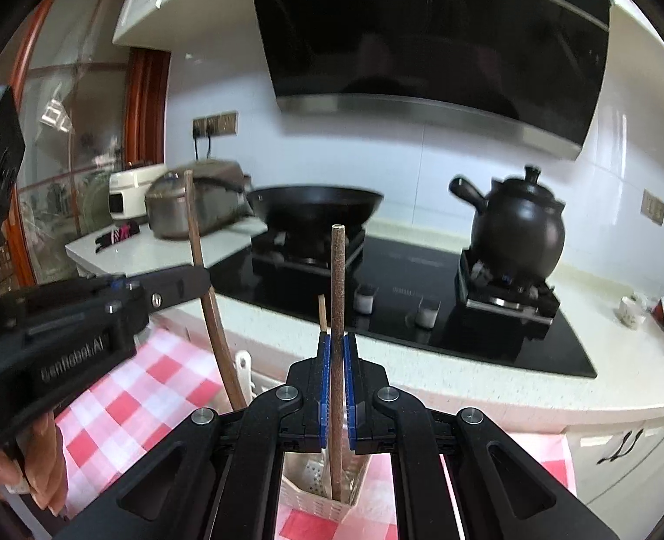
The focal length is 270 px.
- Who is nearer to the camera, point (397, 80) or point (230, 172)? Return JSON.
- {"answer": "point (397, 80)"}
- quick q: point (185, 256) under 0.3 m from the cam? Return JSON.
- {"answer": false}
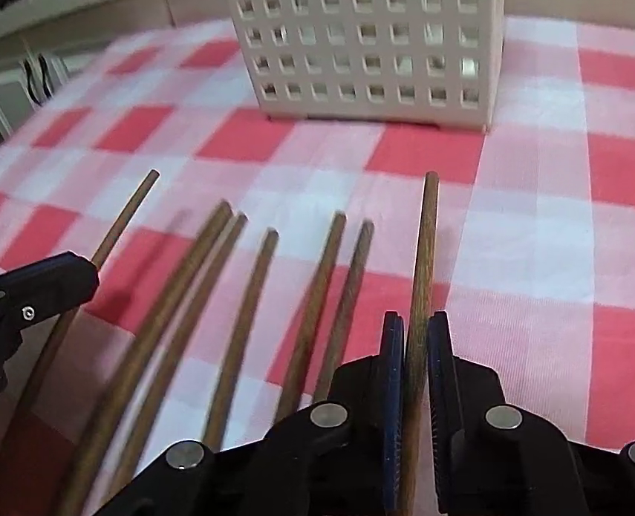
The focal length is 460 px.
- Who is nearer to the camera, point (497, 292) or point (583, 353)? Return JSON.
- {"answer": "point (583, 353)"}
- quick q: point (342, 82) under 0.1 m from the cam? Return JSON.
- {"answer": false}
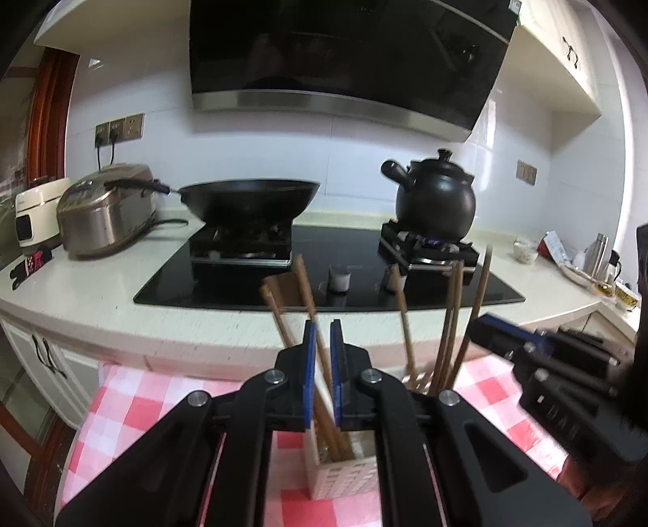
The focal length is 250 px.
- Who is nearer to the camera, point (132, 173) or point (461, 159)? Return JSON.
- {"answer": "point (132, 173)"}
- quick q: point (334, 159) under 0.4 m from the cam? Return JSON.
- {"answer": false}
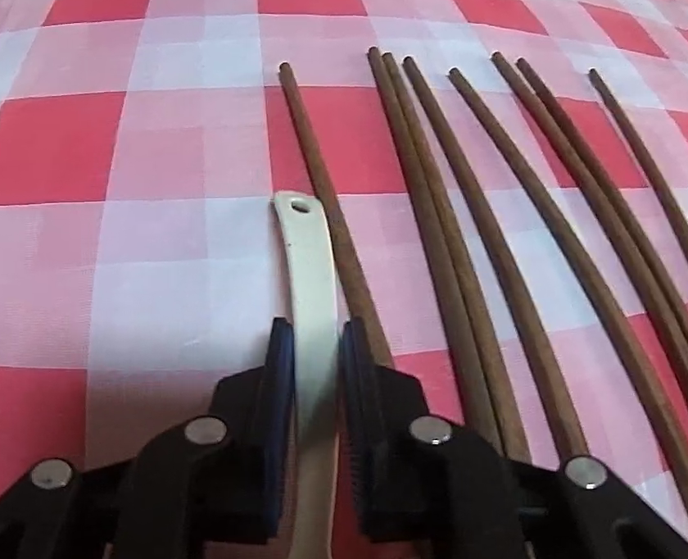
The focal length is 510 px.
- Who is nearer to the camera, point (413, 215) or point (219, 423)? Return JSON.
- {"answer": "point (219, 423)"}
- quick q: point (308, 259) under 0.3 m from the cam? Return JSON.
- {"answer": true}
